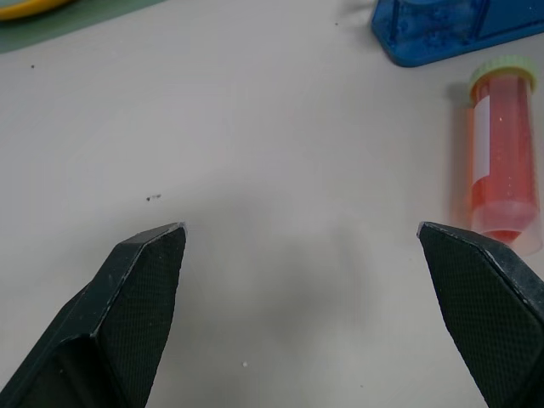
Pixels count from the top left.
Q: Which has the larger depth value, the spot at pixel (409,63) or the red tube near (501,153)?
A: spot at pixel (409,63)
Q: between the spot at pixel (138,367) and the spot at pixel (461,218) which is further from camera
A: spot at pixel (461,218)
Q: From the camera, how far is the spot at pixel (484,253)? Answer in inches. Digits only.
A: 2.9
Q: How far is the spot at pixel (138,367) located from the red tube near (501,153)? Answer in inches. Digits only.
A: 7.4
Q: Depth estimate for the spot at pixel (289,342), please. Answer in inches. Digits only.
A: 5.8
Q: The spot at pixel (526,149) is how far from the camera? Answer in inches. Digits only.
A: 6.6
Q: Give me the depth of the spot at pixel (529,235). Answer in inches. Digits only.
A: 6.6
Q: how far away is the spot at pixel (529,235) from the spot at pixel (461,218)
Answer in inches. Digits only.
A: 1.3
